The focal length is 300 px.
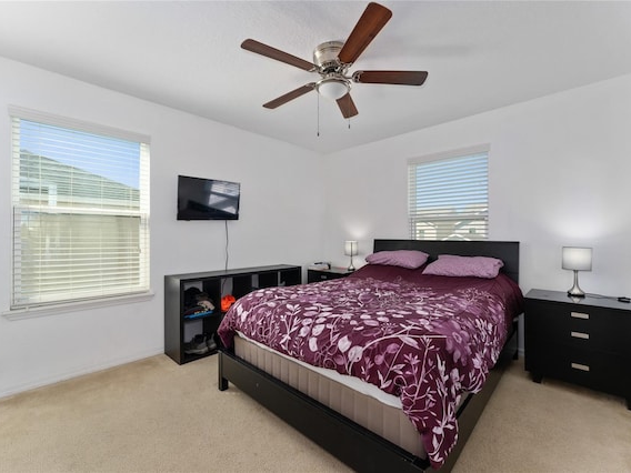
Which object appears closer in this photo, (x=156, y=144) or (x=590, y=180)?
(x=590, y=180)

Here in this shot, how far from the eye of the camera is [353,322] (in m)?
1.73

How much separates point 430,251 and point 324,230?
77.3 inches

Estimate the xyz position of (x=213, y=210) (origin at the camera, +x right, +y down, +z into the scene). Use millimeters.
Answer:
(-1204, -312, 3652)

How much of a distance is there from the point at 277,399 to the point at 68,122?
2.92 m

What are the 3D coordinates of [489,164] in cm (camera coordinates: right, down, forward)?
(195, -80, 334)

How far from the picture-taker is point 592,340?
2279 mm

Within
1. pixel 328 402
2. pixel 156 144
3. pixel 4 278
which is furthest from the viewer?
pixel 156 144

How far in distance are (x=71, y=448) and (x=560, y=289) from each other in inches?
160

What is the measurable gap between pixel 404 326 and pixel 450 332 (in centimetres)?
23

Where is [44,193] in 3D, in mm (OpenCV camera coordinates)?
(-2307, -367, 2659)

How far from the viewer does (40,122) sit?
8.58ft

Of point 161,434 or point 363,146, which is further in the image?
point 363,146

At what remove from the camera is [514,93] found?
2900 mm

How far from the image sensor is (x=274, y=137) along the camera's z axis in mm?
4326

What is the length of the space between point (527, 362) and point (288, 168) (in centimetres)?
371

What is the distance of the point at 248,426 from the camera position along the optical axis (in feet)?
6.63

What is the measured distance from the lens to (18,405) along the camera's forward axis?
2302mm

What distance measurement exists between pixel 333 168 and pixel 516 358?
11.7ft

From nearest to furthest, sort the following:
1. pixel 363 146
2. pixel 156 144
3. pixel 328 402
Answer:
pixel 328 402 < pixel 156 144 < pixel 363 146

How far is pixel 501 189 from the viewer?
10.7ft

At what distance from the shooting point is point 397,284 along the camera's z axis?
303 centimetres

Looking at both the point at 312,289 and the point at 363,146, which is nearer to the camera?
the point at 312,289
